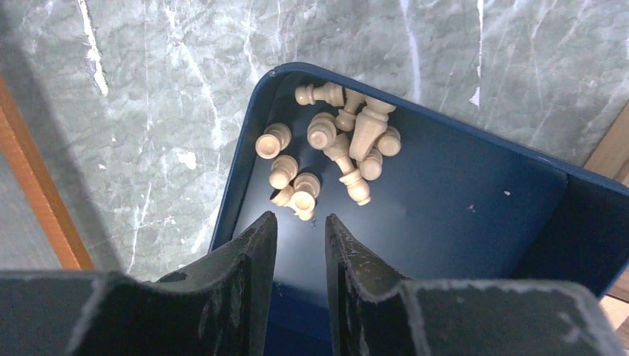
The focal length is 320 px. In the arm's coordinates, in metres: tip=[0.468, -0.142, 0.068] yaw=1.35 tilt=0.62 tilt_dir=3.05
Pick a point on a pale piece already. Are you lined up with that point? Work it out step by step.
Pale piece already: pixel (274, 141)
Spot straight below the gripper: (307, 198)
Offset right in the image ≈ -0.017 m
Offset up in the image ≈ 0.032 m
Image right, in the arm's axes = (cos(yaw), sin(yaw)) = (cos(1.35), sin(1.35)) = (0.219, 0.976)
Image up, in the arm's axes = (-sin(yaw), cos(yaw)) = (-0.976, 0.219)
Move = offset right * image right + offset up * image up = -0.017 * (0.219, 0.976) + 0.032 * (-0.976, 0.219) = (-0.035, -0.010) m
Goal = tip + move = (0.468, -0.142) + (-0.035, -0.010) = (0.433, -0.152) m
Distance to move = sqrt((-0.035)^2 + (-0.010)^2) = 0.036 m
Lined up (within 0.02 m)? 0.036 >= 0.02, so no
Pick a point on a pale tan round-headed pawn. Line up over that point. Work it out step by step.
Pale tan round-headed pawn: pixel (389, 140)
Spot straight below the gripper: (307, 198)
Offset right in the image ≈ 0.042 m
Offset up in the image ≈ 0.033 m
Image right, in the arm's axes = (cos(yaw), sin(yaw)) = (cos(1.35), sin(1.35)) = (0.219, 0.976)
Image up, in the arm's axes = (-sin(yaw), cos(yaw)) = (-0.976, 0.219)
Move = offset right * image right + offset up * image up = 0.042 * (0.219, 0.976) + 0.033 * (-0.976, 0.219) = (-0.023, 0.048) m
Goal = tip + move = (0.468, -0.142) + (-0.023, 0.048) = (0.445, -0.094) m
Distance to move = sqrt((-0.023)^2 + 0.048^2) = 0.053 m
Lined up to begin with (within 0.02 m)? 0.053 >= 0.02, so no
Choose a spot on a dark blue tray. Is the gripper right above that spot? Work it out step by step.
Dark blue tray: pixel (483, 211)
Spot straight below the gripper: (307, 198)
Offset right in the image ≈ 0.107 m
Offset up in the image ≈ -0.013 m
Image right, in the arm's axes = (cos(yaw), sin(yaw)) = (cos(1.35), sin(1.35)) = (0.219, 0.976)
Image up, in the arm's axes = (-sin(yaw), cos(yaw)) = (-0.976, 0.219)
Move = offset right * image right + offset up * image up = 0.107 * (0.219, 0.976) + (-0.013) * (-0.976, 0.219) = (0.036, 0.102) m
Goal = tip + move = (0.468, -0.142) + (0.036, 0.102) = (0.504, -0.040) m
Distance to move = sqrt(0.036^2 + 0.102^2) = 0.108 m
Lined up (within 0.02 m)? 0.108 >= 0.02, so no
